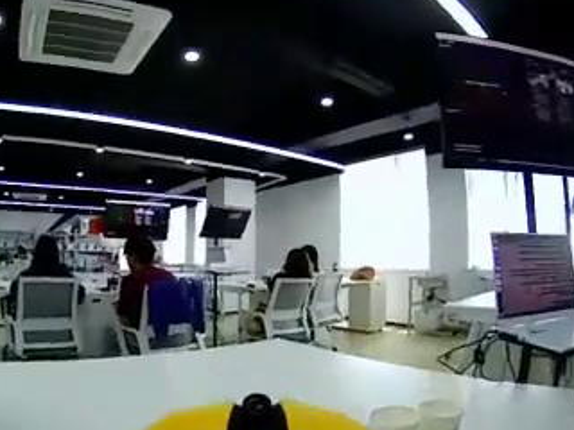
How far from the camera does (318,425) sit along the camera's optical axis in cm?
8.9

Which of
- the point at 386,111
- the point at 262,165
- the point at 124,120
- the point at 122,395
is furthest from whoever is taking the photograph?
the point at 262,165

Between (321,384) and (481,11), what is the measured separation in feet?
8.884

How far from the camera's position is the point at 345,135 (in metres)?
5.241

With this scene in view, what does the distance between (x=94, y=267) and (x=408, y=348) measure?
13.886 ft

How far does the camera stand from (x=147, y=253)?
8.498ft

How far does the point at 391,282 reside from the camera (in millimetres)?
5183

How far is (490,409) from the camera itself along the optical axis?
58.0 cm

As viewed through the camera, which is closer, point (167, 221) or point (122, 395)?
point (122, 395)

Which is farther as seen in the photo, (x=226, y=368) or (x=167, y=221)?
(x=167, y=221)

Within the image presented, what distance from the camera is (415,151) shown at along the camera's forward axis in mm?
5248

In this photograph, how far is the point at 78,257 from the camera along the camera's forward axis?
475.2cm

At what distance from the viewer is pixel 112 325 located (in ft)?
8.736

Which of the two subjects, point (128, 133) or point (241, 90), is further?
point (128, 133)

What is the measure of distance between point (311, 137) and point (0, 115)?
4.287 metres

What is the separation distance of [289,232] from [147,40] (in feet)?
13.556

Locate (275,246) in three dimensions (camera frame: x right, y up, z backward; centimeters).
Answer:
(-18.3, -49.9, -601.6)

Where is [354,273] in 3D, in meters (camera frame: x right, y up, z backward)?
(0.913, -0.773, -5.001)

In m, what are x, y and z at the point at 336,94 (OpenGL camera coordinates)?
(0.569, 1.354, -4.073)

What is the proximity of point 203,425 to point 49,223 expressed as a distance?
6.210 m

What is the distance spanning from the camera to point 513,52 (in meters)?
0.835

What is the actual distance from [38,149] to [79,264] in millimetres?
1895

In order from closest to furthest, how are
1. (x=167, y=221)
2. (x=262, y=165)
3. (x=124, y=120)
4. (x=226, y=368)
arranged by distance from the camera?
(x=226, y=368)
(x=167, y=221)
(x=124, y=120)
(x=262, y=165)
